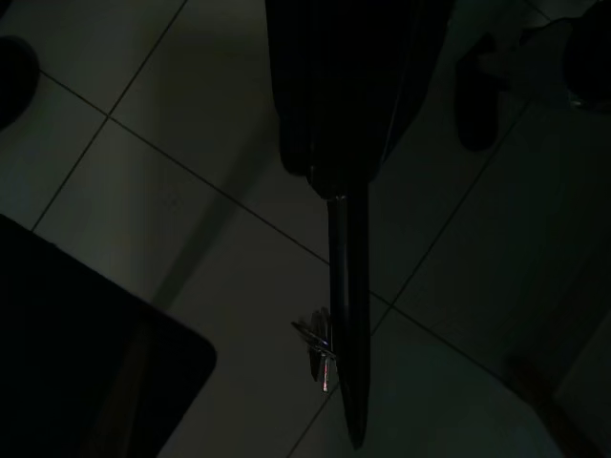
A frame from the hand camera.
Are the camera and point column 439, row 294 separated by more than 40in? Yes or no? no
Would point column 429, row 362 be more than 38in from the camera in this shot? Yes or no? no
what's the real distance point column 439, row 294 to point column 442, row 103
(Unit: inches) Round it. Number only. 14
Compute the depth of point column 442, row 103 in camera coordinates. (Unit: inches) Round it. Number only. 27
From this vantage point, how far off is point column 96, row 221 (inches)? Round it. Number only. 26
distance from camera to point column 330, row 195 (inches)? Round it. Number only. 4
